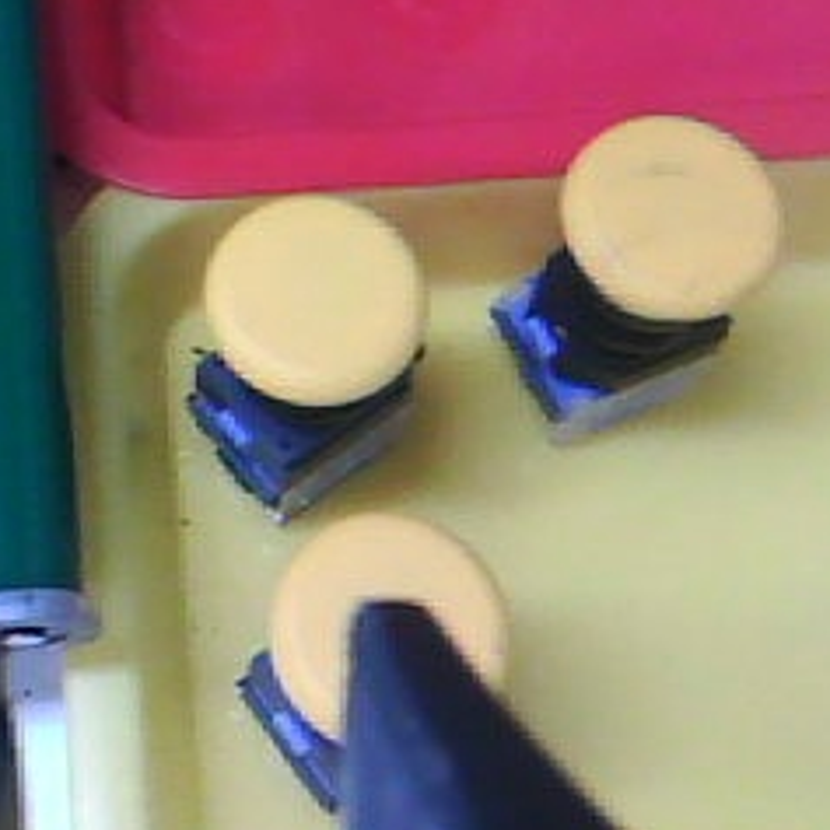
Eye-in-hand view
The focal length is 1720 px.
what is distance of the yellow button at 313,292 to the camera

About 29.1 cm.

Would you mind estimating how wide the yellow button at 313,292 is?

About 3.7 cm.

